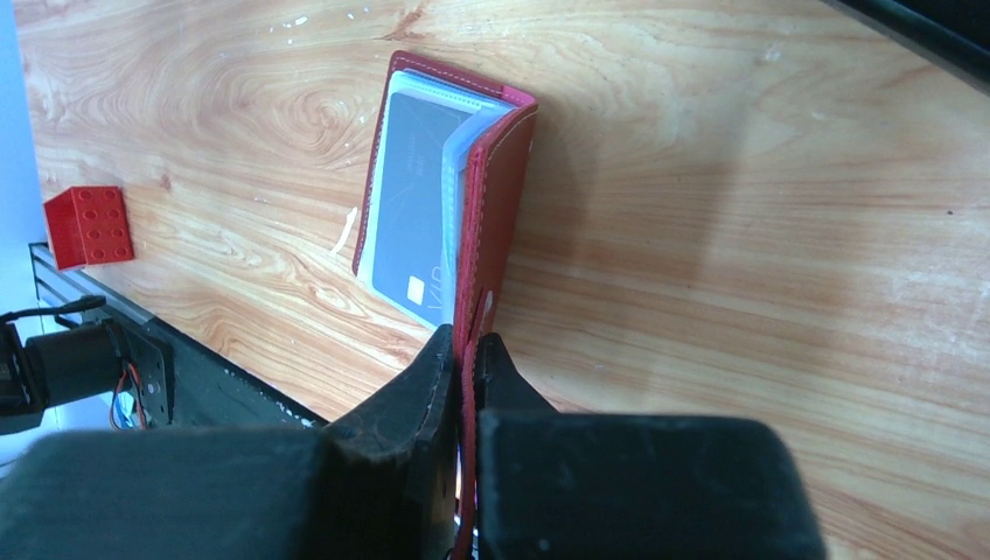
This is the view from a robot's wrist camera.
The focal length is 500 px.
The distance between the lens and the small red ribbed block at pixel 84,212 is 16 inches.
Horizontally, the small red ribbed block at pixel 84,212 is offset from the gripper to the left.
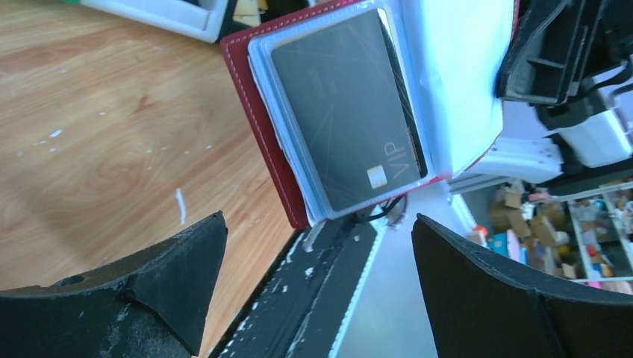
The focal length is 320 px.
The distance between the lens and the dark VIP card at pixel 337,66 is 6 inches.
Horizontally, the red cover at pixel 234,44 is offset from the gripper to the left.
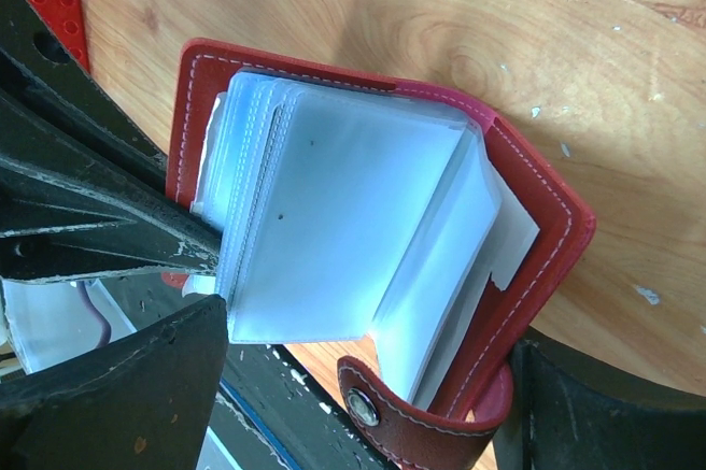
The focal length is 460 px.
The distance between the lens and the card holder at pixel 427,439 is 4 inches.
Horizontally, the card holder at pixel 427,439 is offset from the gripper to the right.
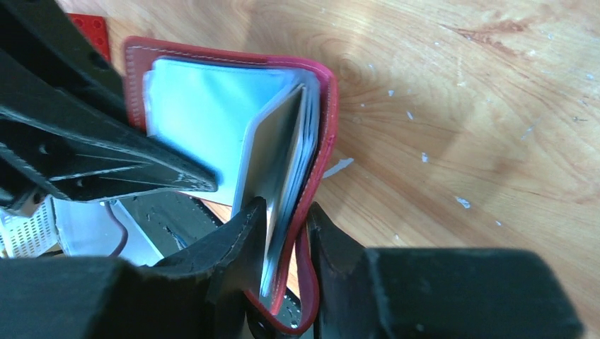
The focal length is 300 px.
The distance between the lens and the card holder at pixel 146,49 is 5 inches.
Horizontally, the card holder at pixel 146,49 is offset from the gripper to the left.
